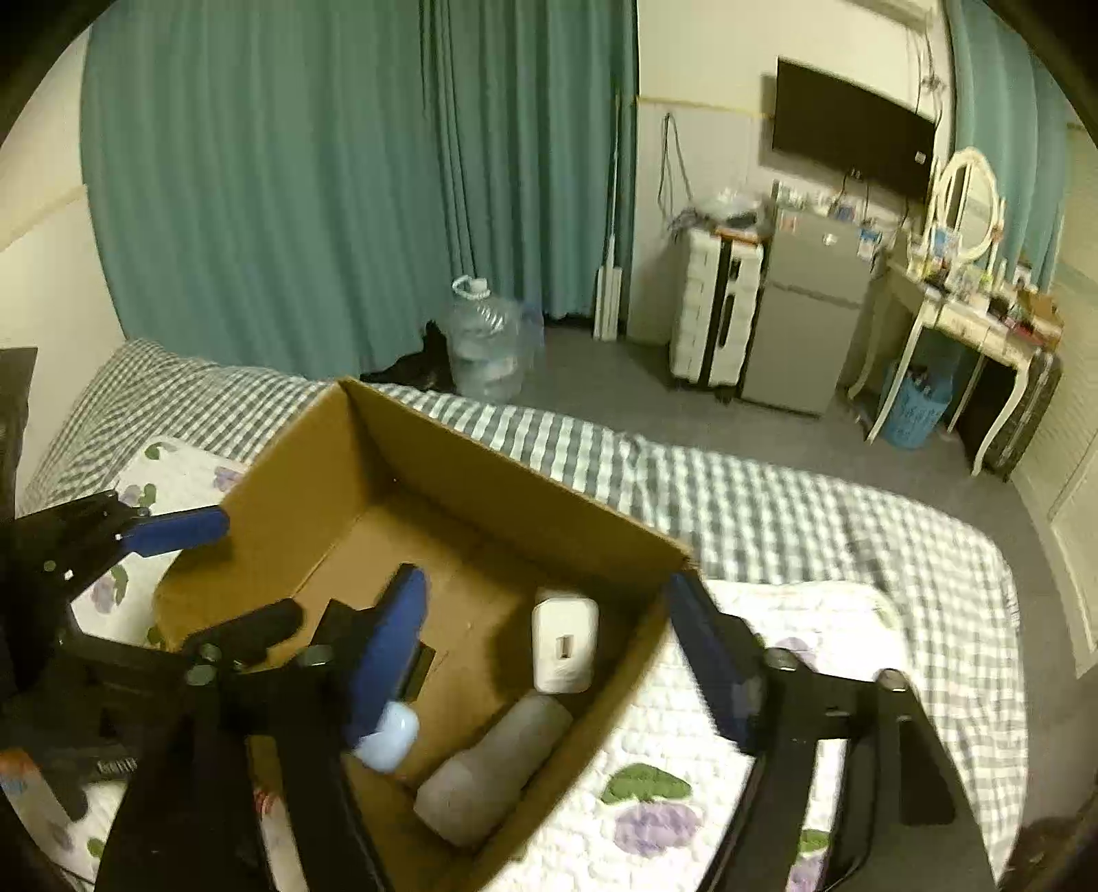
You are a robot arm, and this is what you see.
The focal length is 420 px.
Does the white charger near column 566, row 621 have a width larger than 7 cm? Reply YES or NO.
NO.

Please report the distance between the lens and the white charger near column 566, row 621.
Roughly 7.5 in from the viewpoint.

